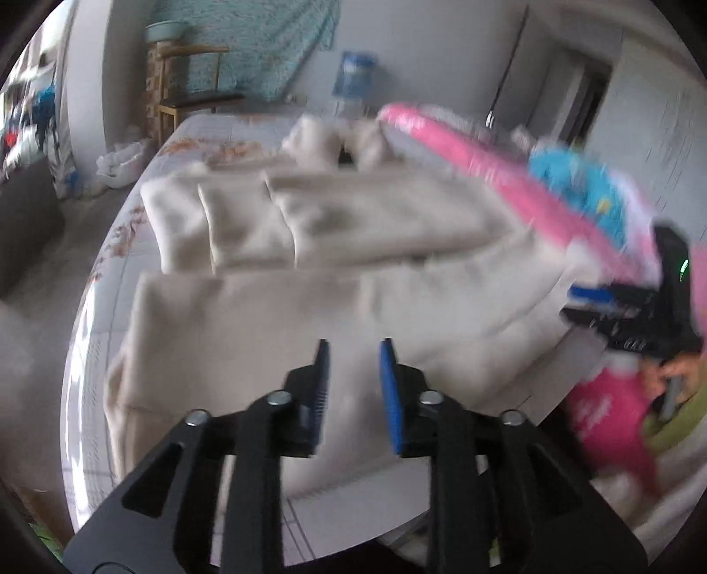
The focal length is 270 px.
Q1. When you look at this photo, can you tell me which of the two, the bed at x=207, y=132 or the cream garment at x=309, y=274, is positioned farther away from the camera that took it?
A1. the bed

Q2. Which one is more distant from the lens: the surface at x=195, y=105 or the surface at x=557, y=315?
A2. the surface at x=195, y=105

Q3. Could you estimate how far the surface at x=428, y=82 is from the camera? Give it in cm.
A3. ~181cm

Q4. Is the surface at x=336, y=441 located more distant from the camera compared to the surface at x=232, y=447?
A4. yes

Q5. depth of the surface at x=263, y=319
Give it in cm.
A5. ~16cm

